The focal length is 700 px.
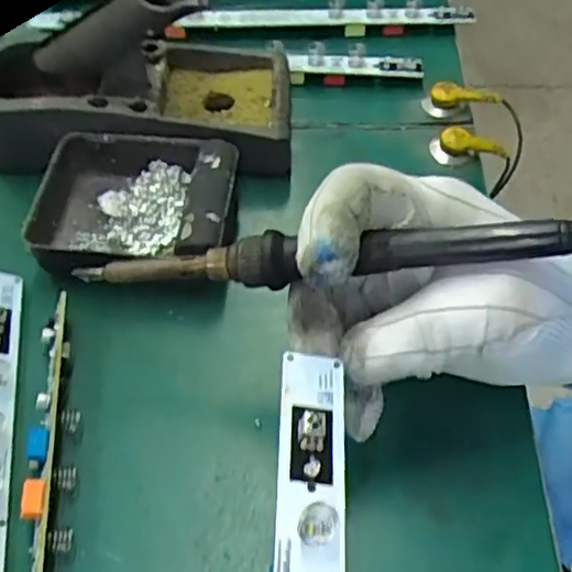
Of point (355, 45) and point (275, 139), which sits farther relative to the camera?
point (355, 45)

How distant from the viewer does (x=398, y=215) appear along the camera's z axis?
0.806 feet

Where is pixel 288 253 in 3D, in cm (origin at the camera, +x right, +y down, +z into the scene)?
(0.1, -1.2, 25.5)

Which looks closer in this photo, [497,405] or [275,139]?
[497,405]

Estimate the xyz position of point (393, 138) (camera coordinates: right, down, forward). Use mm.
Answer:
(63, -87, 413)

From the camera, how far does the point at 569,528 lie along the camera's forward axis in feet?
1.26

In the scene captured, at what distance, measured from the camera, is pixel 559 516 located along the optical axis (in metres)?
0.39

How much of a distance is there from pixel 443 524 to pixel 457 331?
87mm

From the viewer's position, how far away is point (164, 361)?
0.32 metres

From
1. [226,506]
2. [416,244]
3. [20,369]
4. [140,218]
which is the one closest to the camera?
[416,244]

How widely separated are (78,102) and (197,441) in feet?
0.62

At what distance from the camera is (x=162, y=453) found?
290mm

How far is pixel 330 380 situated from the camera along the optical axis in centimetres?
23.3

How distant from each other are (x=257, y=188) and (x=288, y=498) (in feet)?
0.72

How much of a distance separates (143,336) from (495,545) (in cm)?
17.6

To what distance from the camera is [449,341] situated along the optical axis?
0.23m

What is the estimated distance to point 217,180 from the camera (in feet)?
1.10

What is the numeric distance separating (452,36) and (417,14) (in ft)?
0.09

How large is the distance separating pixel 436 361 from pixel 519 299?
0.114 feet

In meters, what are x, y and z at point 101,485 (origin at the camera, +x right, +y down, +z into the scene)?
(-0.075, 0.081, 0.278)

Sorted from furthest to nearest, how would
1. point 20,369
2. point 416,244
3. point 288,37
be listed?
point 288,37 → point 20,369 → point 416,244

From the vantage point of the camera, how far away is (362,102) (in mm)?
425

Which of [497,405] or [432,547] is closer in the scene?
[432,547]
